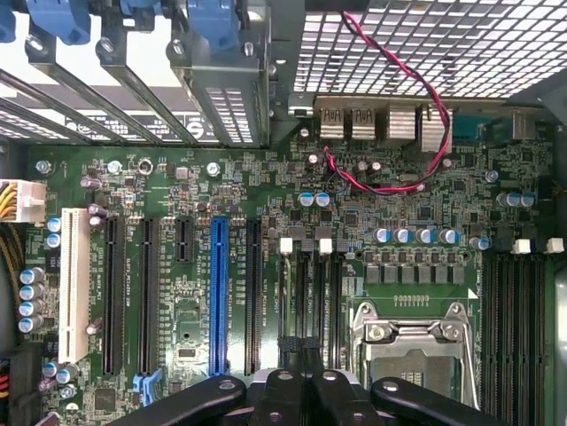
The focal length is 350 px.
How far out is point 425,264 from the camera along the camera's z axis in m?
0.214

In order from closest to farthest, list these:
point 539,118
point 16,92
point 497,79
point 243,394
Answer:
point 243,394
point 16,92
point 497,79
point 539,118

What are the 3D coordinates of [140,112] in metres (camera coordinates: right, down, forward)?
(-0.061, -0.045, 0.149)

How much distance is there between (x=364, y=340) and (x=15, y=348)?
201 mm

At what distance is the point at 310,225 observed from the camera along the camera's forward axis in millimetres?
213

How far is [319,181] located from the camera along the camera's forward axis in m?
0.214

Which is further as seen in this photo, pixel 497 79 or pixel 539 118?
pixel 539 118

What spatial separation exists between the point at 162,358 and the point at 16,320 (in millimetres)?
89

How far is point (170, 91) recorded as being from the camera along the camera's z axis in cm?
12.5

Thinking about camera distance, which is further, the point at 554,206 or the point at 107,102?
the point at 554,206

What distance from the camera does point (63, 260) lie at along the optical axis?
0.636 feet

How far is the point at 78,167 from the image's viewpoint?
0.209 metres

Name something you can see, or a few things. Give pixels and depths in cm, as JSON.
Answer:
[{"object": "silver processor socket", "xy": [412, 342], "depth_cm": 20.6}]

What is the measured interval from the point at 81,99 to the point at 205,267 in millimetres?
112

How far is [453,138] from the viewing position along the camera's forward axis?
214 mm

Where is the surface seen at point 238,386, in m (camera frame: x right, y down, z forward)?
(-0.012, 0.045, 0.091)

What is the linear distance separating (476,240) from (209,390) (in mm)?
187

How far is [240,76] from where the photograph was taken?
0.106 meters
